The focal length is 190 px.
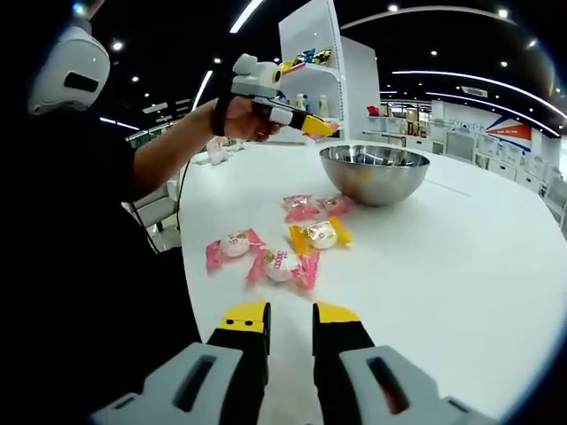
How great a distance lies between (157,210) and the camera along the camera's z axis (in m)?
1.401

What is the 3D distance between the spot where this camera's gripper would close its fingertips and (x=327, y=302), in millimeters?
42

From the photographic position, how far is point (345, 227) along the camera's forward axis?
25.9 cm

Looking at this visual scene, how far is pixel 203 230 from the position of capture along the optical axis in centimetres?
28.8

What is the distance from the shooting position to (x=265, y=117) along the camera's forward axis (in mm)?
259

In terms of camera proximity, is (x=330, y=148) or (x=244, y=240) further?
(x=330, y=148)

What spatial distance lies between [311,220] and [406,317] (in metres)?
0.193

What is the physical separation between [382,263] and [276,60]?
16.511 feet

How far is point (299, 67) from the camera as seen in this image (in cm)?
88.9

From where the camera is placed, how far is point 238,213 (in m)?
0.331

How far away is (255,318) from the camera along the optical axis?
81 mm

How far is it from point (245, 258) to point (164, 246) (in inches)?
58.43

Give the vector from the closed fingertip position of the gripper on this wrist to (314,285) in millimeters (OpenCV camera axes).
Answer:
(12, 16, 46)

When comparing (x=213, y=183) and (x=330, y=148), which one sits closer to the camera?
(x=330, y=148)

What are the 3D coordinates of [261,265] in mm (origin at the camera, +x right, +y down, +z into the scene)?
(-30, 52, 182)

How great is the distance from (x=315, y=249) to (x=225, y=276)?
0.362 feet

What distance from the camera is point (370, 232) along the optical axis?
0.791 feet

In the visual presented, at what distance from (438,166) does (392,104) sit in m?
6.655

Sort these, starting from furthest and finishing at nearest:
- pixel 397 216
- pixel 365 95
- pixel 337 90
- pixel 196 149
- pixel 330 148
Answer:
pixel 365 95, pixel 337 90, pixel 330 148, pixel 196 149, pixel 397 216

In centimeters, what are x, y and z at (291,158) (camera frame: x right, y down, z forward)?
(0.1, -22.1, 73.8)

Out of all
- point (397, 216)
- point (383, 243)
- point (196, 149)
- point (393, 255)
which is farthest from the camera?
point (196, 149)

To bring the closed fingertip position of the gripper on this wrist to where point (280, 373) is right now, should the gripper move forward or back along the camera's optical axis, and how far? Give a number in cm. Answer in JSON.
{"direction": "back", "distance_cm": 3.1}

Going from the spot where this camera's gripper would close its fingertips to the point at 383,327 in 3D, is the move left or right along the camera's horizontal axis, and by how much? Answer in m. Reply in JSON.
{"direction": "right", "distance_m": 0.064}

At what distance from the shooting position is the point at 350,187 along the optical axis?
0.267 meters

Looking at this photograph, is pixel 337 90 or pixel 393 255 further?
pixel 337 90

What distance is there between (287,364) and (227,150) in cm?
147.9

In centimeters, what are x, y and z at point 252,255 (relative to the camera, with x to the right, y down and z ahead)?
(-4.7, 5.2, 22.2)
